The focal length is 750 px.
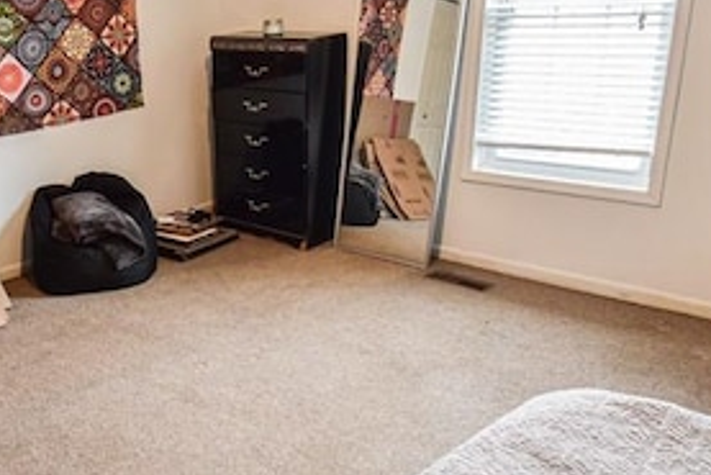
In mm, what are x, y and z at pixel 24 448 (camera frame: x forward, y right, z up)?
(2289, -1079, -694)

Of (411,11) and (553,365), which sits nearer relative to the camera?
(553,365)

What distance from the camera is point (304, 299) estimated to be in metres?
3.69

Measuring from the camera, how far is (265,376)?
9.56 feet

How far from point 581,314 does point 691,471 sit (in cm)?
233

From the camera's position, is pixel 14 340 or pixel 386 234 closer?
pixel 14 340

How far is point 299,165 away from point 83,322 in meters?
1.57

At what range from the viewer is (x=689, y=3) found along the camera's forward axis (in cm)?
350

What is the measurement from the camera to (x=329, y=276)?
4030mm

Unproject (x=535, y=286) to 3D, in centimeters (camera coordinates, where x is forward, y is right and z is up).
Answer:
(404, 84, -24)

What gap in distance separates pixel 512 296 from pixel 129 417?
2037 mm

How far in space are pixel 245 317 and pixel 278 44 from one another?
1588mm

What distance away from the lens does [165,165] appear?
463 cm

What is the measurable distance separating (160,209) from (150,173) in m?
0.25

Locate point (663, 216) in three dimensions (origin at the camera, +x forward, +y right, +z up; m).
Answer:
(3.73, 1.29, 0.09)

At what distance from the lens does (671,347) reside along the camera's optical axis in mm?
3405

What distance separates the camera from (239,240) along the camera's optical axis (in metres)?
4.56

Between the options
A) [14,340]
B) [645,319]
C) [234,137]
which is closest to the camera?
[14,340]

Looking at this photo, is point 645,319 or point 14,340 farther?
point 645,319

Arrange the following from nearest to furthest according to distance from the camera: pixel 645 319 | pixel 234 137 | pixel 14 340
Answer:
pixel 14 340 → pixel 645 319 → pixel 234 137

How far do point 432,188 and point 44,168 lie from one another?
2088 mm

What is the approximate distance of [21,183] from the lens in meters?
3.76

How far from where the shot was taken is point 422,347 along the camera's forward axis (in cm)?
326
